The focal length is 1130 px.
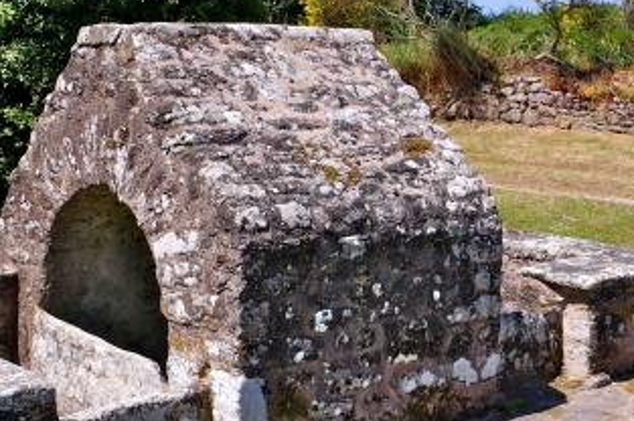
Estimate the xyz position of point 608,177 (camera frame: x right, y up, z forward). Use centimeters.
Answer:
(451, 51, 1823)

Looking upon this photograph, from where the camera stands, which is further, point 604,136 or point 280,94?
point 604,136

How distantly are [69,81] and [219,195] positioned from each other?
186cm

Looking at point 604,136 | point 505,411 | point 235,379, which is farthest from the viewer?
point 604,136

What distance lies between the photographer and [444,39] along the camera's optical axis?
957 inches

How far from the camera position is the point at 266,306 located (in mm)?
6268

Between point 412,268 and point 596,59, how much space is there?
17239 mm

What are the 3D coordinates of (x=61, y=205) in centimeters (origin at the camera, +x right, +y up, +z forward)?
(-175, 4, 762)

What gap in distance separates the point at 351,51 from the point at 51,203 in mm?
2368

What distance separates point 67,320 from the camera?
26.8ft

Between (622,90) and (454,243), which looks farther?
(622,90)

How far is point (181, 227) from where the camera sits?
21.2 ft

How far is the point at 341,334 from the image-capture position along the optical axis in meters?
6.65

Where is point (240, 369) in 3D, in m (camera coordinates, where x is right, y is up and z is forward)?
(-0.43, -0.88, 6.21)

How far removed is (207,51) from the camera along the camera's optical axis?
23.9 feet

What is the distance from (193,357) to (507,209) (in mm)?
9048

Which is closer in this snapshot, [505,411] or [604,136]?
[505,411]

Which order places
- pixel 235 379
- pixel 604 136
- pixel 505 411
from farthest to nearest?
pixel 604 136, pixel 505 411, pixel 235 379

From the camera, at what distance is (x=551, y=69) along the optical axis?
23.4 meters

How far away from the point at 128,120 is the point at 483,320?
2642 mm

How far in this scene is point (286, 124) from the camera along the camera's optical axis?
7.01 metres

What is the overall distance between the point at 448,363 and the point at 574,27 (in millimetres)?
19675

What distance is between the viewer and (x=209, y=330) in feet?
20.7
